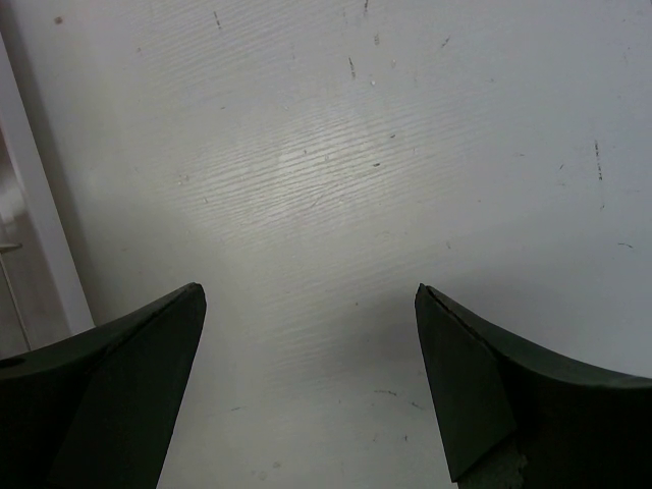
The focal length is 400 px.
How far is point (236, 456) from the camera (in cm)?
30.6
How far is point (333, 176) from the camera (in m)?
0.28
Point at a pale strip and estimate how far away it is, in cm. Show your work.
Position in the image: (41, 204)
Edges: (20, 189), (47, 181)
Size in the image = √((47 - 20)² + (189 - 181)²) = 28 px
True size ≈ 2.1 cm
Distance from the camera = focal length × true size / size in the image = 400 × 2.1 / 28 = 30.0 cm
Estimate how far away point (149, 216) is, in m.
0.30
